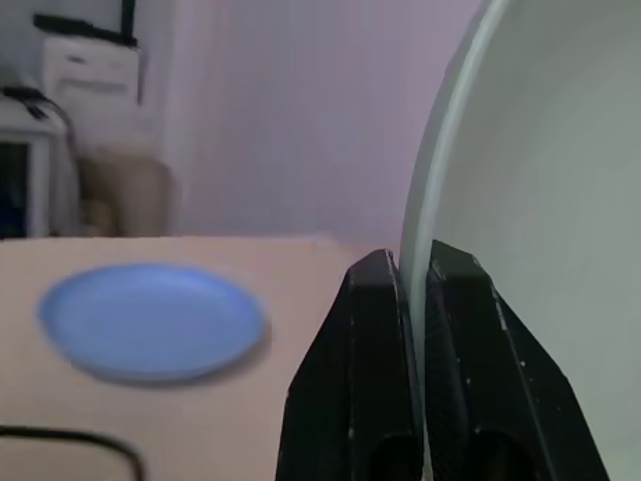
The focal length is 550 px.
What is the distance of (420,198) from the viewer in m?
0.079

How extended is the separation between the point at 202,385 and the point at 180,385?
0.057 feet

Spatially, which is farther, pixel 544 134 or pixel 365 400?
pixel 544 134

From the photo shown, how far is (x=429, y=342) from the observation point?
2.91 inches

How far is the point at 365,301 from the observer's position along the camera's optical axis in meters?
0.073

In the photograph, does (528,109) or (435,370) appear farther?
(528,109)

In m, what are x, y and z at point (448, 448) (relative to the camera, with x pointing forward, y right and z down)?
(0.066, 0.015, 0.025)

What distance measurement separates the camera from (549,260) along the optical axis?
0.383 feet

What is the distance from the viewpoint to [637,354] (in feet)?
0.457

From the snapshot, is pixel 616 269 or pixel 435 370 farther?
pixel 616 269

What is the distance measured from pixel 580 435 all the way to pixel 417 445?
0.019 meters

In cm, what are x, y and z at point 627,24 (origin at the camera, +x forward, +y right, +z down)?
(11.4, 6.7, -4.7)

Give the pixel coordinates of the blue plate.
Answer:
[151, 319]

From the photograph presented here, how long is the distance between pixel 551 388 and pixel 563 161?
0.066 m

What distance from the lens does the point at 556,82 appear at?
4.28 inches

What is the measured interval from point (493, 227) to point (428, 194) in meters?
0.034

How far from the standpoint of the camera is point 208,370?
0.463 m

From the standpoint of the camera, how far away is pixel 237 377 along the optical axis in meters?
0.469
